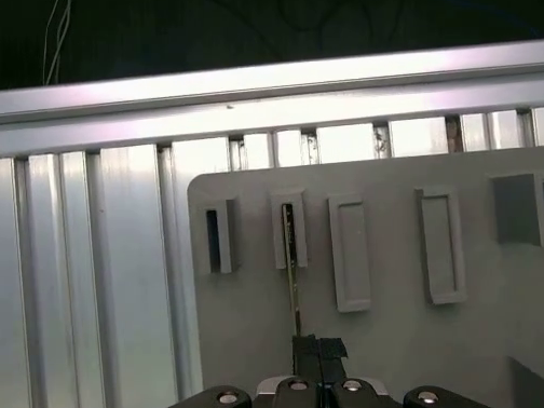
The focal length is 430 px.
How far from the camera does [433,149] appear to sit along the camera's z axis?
0.749 ft

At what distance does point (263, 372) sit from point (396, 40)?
3.299 ft

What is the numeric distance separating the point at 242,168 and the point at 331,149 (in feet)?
0.166

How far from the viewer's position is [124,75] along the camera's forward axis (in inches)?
42.13

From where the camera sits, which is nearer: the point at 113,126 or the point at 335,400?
the point at 335,400

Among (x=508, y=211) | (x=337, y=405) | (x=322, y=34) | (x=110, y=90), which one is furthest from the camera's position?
(x=322, y=34)

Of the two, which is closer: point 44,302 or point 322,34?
point 44,302

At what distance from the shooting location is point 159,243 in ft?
0.775

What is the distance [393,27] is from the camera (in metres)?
1.042

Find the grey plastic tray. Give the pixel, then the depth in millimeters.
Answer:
(397,334), 223 millimeters

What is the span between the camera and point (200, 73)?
235mm

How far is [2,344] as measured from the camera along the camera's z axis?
0.239 m

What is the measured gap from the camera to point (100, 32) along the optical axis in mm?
1074

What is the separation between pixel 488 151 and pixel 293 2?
959 mm

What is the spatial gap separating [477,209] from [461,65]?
8.0cm

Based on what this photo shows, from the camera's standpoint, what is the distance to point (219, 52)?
1057 mm

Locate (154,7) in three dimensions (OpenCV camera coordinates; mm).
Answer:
(-295, -497, 1067)

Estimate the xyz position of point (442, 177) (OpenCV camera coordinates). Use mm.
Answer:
(90, -14, 222)
